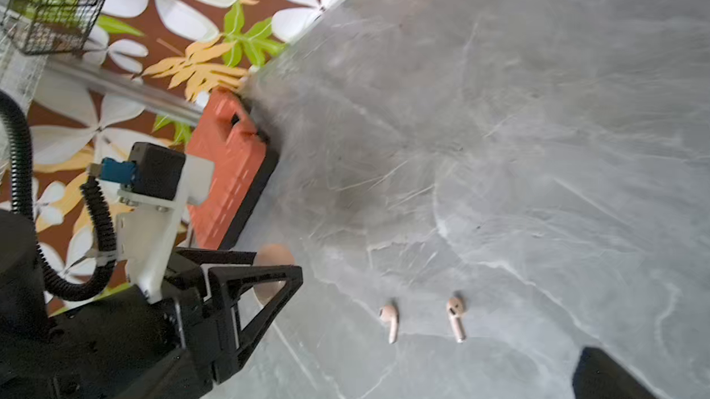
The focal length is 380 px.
the earbud at (454, 307) offset from the jaw tips along pointing direction: 6.8 inches
the earbud at (454, 307) side relative to gripper (left/right): Right
